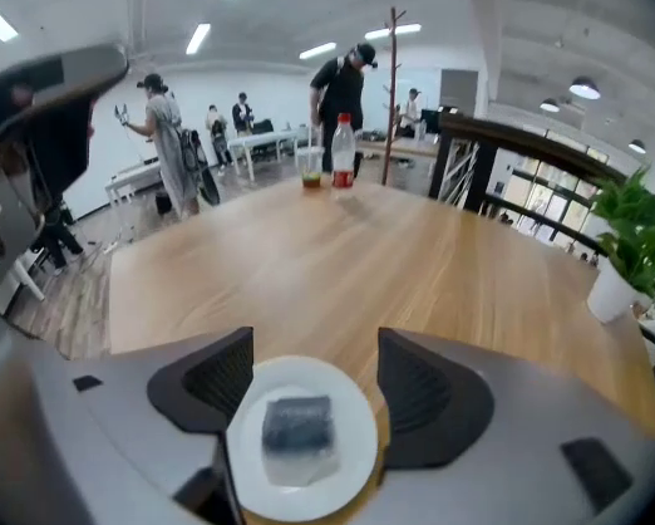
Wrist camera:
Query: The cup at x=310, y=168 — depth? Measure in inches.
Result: 23.9 in
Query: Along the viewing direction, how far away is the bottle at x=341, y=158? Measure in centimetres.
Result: 46.7 cm
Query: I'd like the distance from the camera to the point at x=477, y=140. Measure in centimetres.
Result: 44.6 cm
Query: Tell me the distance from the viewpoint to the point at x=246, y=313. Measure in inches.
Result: 10.1 in
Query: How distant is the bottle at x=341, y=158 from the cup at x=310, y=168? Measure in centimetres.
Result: 17.7 cm
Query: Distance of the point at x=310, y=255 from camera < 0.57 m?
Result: yep
